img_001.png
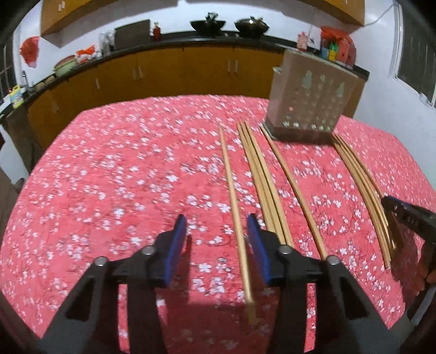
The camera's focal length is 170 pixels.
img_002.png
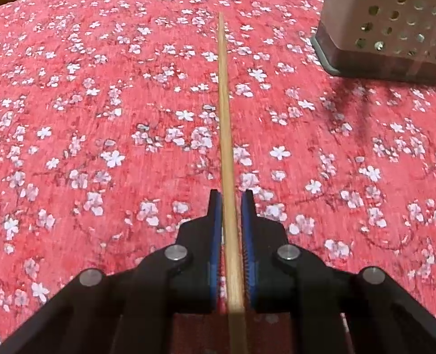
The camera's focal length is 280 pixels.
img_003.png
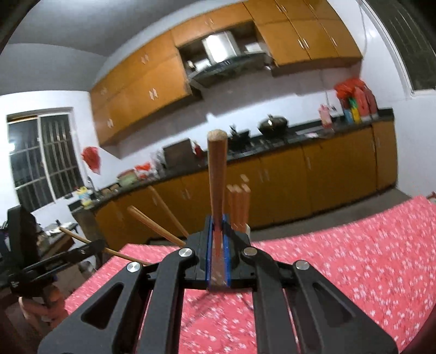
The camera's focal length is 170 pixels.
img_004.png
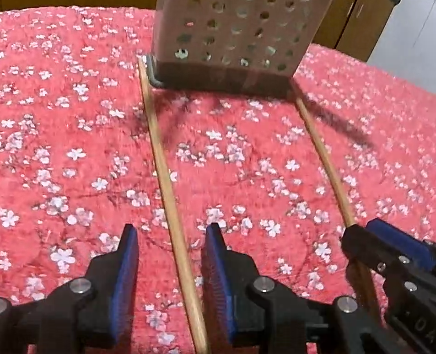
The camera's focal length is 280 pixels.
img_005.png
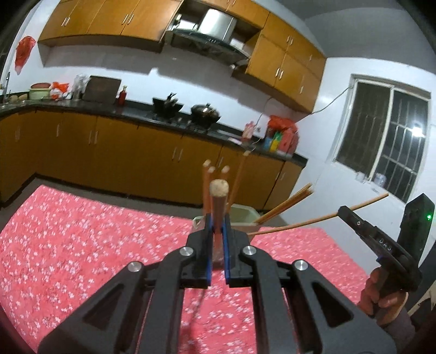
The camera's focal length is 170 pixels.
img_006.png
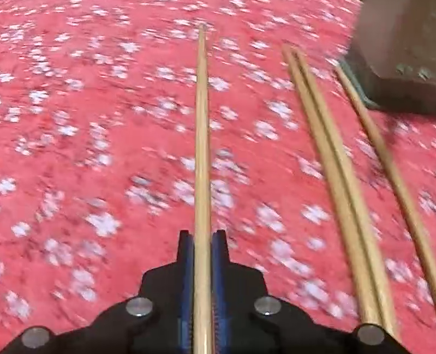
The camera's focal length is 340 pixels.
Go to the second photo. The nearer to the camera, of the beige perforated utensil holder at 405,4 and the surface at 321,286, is the surface at 321,286.
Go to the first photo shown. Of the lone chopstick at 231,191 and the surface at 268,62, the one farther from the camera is the surface at 268,62.
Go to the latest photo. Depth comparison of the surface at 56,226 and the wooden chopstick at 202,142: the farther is the wooden chopstick at 202,142.
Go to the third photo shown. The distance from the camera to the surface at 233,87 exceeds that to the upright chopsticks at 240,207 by 1534 mm.
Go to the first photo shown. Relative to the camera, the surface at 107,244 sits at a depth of 126 mm.
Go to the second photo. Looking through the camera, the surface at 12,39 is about 205 mm away.
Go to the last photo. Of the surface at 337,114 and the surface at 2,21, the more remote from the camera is the surface at 2,21.
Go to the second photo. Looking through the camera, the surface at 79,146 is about 144 mm away.
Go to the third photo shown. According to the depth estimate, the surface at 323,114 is 1473 mm from the camera.
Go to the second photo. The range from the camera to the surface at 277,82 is 177 mm.
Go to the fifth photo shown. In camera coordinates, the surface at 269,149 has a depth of 1933 mm.
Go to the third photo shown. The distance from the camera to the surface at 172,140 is 2089 mm.
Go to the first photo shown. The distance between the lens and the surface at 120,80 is 1036 mm.
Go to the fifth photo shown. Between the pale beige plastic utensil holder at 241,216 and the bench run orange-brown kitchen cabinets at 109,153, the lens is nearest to the pale beige plastic utensil holder.
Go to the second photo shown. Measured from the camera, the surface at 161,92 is 168 mm away.
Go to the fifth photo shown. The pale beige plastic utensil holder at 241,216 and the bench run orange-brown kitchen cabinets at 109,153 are 1267 mm apart.
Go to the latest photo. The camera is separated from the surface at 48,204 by 133 mm.
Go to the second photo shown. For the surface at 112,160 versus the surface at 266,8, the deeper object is the surface at 266,8.
